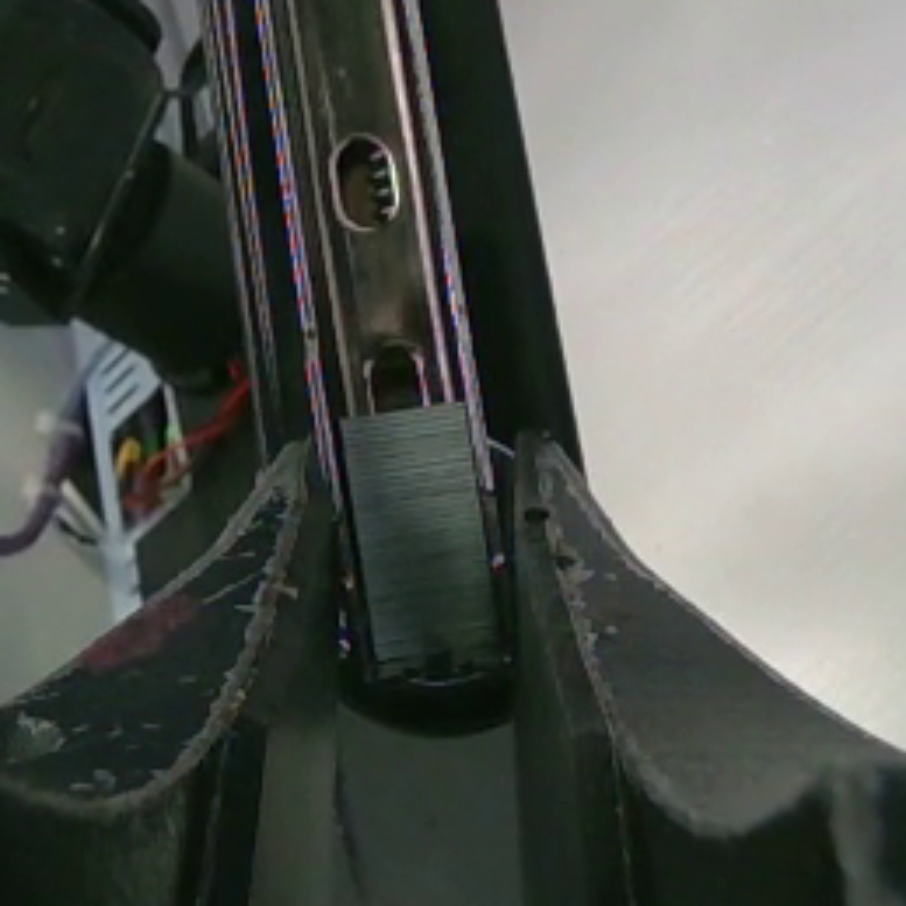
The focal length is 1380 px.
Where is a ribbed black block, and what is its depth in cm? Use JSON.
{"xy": [421, 554], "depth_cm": 13.4}
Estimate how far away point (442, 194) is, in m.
0.147
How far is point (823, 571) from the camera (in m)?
0.295
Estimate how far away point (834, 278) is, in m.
0.330
